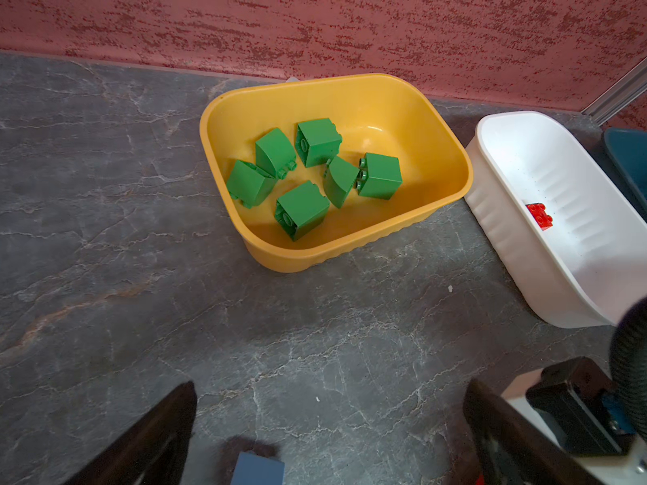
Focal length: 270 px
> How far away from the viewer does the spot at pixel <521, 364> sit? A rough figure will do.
11 inches
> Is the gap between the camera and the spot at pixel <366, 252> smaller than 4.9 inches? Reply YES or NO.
NO
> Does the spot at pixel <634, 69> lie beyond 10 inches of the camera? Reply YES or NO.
YES
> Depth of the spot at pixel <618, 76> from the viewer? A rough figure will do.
19 inches
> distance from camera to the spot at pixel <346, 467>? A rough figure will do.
8 inches
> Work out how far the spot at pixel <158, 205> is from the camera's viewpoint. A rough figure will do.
10 inches
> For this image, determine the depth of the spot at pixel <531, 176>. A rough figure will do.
15 inches
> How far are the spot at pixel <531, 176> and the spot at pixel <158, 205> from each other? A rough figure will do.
19 inches
